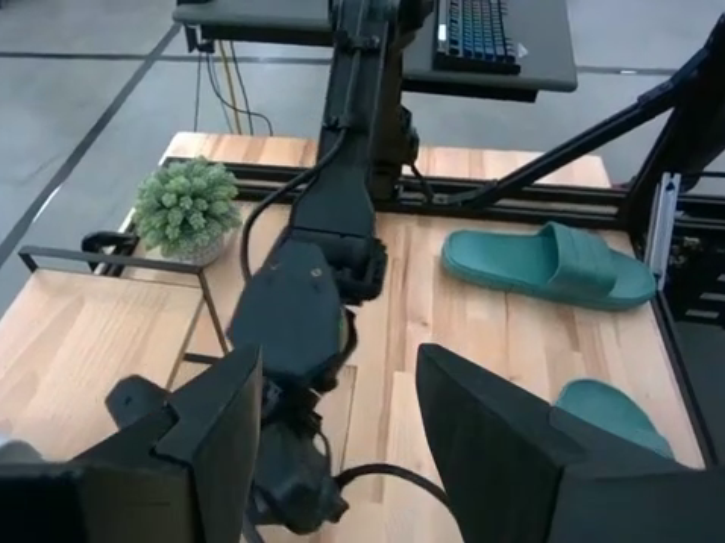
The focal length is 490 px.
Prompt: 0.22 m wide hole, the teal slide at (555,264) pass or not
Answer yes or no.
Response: Yes.

